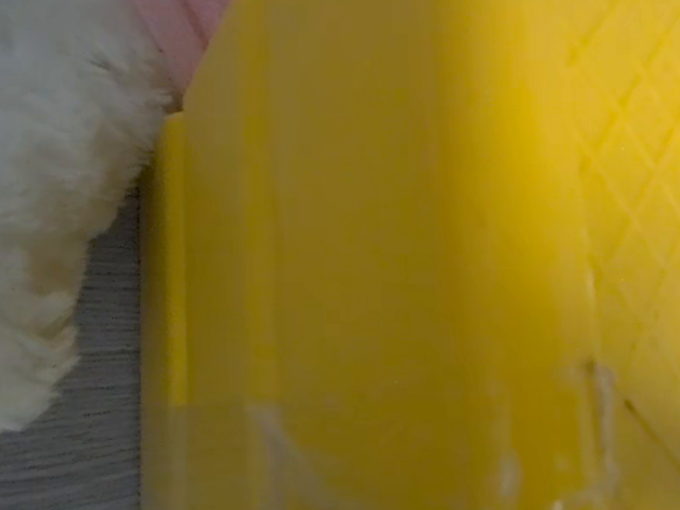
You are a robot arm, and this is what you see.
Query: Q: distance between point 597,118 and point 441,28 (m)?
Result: 0.025m.
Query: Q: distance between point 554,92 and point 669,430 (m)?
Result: 0.046m.
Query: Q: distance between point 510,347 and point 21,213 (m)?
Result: 0.165m.
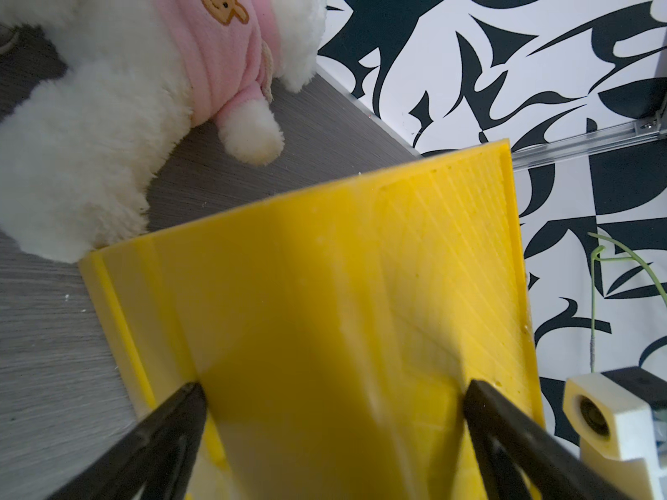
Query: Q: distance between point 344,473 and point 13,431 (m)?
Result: 0.214m.
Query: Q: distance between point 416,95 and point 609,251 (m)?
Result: 0.510m.
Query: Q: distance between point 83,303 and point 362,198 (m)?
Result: 0.219m.
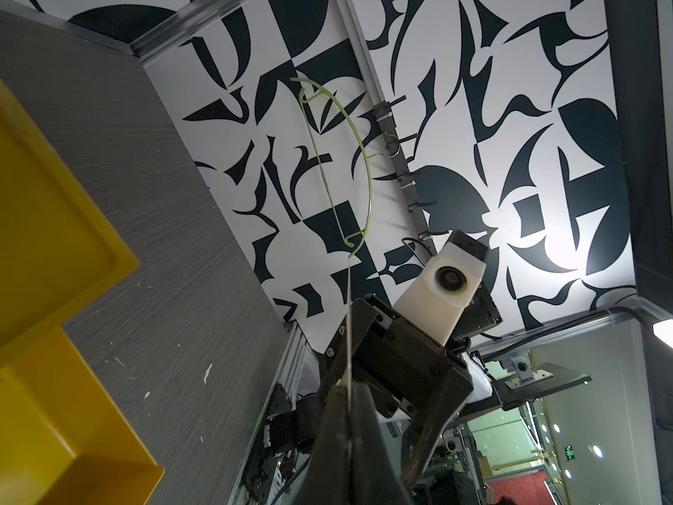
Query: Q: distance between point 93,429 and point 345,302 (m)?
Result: 0.647m.
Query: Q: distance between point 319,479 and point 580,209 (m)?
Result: 0.879m.
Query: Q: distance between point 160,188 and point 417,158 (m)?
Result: 0.562m.
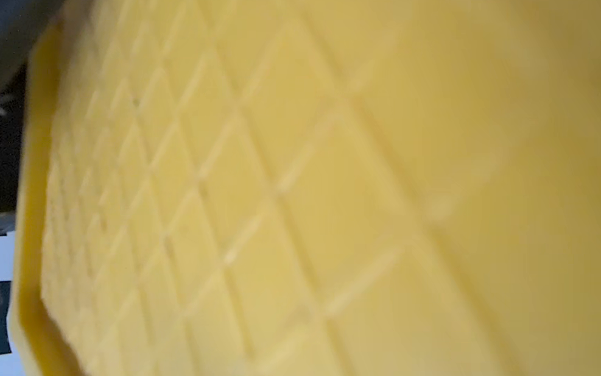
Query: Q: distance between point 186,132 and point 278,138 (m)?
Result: 0.016m.
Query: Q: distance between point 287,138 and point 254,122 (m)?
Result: 0.005m.
